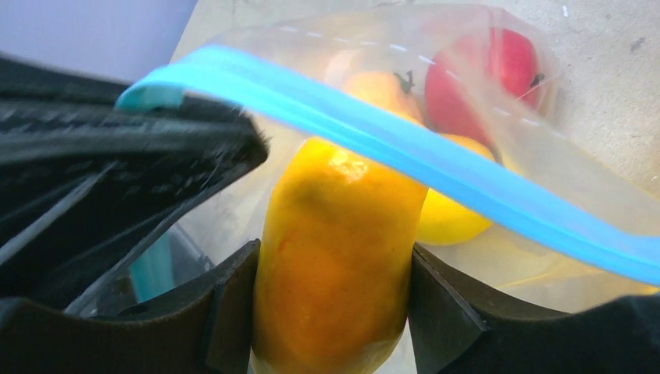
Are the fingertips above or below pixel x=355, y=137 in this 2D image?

The fingertips appear below pixel x=355, y=137 in the 2D image.

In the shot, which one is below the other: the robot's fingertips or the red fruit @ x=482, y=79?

In the shot, the robot's fingertips are below the red fruit @ x=482, y=79.

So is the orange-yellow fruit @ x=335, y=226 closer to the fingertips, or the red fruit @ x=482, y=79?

The orange-yellow fruit is nearest.

